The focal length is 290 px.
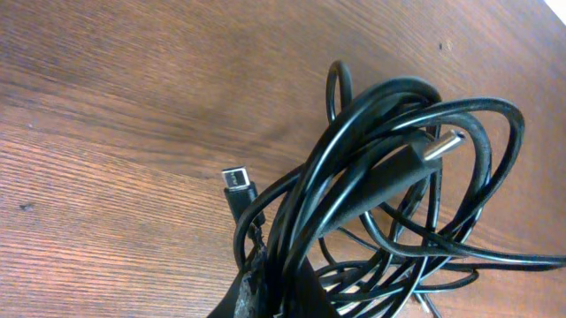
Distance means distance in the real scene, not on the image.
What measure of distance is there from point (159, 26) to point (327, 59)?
0.441ft

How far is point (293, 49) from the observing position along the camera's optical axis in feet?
0.761

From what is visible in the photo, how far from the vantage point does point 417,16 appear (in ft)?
1.020

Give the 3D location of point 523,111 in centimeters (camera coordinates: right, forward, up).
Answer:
(34.8, 41.2, 6.9)

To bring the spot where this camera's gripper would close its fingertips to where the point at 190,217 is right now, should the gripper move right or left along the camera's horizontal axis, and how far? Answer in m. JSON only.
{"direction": "left", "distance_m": 0.059}

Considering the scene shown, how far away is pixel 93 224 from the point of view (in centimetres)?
16.2

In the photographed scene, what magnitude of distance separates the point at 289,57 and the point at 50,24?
0.152m

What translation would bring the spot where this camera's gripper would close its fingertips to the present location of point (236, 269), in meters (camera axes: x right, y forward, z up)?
(-0.031, 0.104, -0.043)

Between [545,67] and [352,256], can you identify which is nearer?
[352,256]

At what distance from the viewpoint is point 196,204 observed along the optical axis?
7.45 inches

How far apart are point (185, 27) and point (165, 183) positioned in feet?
0.344

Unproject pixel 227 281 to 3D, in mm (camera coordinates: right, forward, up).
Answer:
(-38, 196, -83)

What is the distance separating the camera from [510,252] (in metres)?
0.372

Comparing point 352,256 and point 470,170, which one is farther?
point 470,170

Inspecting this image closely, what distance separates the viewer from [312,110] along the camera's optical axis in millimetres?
237

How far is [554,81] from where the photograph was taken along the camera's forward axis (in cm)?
46.8

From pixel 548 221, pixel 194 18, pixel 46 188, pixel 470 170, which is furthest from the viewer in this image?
pixel 548 221

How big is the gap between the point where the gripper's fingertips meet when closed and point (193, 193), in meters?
0.111

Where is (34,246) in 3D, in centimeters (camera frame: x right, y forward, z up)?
(-13.1, 14.9, -4.6)

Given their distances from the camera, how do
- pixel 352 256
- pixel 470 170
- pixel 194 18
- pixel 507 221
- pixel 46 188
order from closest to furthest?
pixel 46 188, pixel 194 18, pixel 352 256, pixel 470 170, pixel 507 221

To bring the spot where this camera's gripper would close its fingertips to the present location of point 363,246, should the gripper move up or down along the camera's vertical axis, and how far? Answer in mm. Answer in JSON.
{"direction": "down", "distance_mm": 45}

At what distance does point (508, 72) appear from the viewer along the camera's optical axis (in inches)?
15.71

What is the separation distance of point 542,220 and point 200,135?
0.504 metres

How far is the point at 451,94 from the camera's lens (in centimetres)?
33.1

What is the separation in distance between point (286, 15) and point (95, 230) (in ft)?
0.667

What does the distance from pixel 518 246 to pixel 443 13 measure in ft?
1.048
